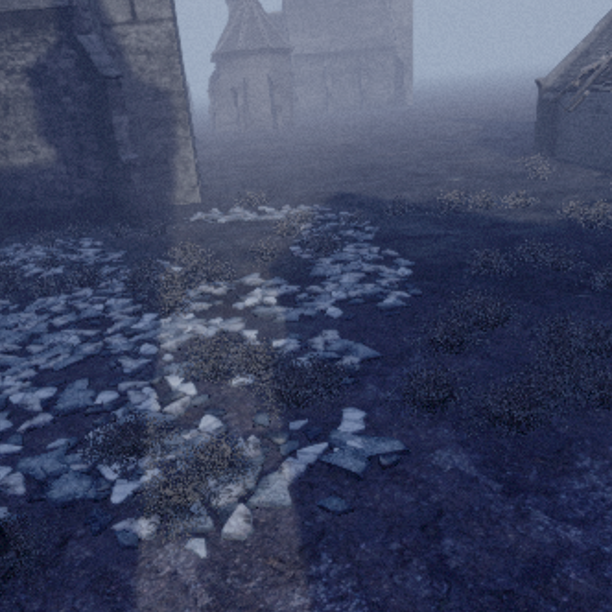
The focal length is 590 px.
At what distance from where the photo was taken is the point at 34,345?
11.1 m

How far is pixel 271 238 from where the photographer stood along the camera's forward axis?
18007mm

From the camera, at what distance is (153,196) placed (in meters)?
24.7

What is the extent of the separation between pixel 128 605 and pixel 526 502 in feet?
13.5

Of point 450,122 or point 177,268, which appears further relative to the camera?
point 450,122

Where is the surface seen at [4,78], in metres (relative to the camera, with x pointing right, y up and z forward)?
(-10.05, 7.42, 20.42)

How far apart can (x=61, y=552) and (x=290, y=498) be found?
245cm

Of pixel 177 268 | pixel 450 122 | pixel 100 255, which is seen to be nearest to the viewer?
pixel 177 268

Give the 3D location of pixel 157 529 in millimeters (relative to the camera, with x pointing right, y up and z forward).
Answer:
(-1570, -2376, 5941)

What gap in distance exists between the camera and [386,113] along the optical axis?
229ft

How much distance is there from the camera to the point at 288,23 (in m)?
75.9

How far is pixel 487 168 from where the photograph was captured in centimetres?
2695

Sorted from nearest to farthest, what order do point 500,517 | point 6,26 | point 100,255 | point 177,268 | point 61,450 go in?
point 500,517 → point 61,450 → point 177,268 → point 100,255 → point 6,26

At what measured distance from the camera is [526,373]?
8.47m

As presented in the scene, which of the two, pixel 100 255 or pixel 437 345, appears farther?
pixel 100 255

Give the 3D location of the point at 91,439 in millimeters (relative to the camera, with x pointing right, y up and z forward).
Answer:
(-2740, -1724, 7286)

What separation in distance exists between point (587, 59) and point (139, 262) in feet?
72.2

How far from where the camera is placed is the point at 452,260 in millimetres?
14405

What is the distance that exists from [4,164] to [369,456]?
63.8ft

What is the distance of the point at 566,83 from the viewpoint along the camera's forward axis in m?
26.9

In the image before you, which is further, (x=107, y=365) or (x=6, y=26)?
(x=6, y=26)

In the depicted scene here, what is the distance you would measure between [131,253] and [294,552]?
540 inches

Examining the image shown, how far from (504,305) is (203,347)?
5.17 m
